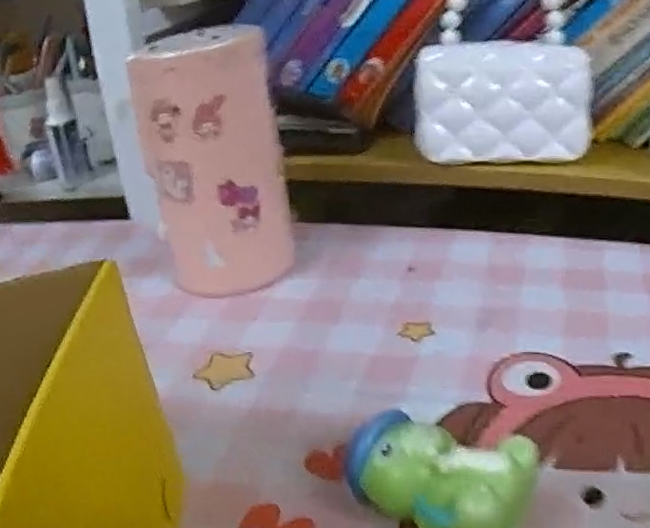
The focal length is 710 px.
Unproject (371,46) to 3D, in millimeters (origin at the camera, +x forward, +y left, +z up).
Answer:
(547, -32, 173)

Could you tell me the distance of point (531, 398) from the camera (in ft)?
1.09

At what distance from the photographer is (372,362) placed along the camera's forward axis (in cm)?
37.5

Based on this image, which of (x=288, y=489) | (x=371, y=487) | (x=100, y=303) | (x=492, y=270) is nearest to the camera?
(x=100, y=303)

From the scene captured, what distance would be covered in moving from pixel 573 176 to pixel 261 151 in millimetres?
213

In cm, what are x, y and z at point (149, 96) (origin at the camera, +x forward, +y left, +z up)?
(40.6, 10.5, 10.0)

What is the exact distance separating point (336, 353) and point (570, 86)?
0.25 meters

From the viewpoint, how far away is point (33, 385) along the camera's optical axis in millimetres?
279

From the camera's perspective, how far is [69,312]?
264 mm

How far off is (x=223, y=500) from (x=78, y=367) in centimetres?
11.6

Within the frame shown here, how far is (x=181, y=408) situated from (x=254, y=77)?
0.629 feet

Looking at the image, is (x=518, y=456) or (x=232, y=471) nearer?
(x=518, y=456)

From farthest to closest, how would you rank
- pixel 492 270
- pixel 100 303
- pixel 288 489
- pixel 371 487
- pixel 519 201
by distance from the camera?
pixel 519 201
pixel 492 270
pixel 288 489
pixel 371 487
pixel 100 303

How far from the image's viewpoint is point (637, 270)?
1.392 ft

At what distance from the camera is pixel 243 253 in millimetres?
445

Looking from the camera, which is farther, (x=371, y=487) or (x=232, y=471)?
(x=232, y=471)

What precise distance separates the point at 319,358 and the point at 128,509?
17.0 centimetres

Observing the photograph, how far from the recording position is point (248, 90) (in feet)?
1.34

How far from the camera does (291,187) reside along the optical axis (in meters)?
0.58

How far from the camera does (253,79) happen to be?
1.339 feet

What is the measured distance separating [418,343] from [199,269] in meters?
0.15

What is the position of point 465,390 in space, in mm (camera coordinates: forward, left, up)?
(345, -70, -63)

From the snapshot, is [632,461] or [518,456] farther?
[632,461]
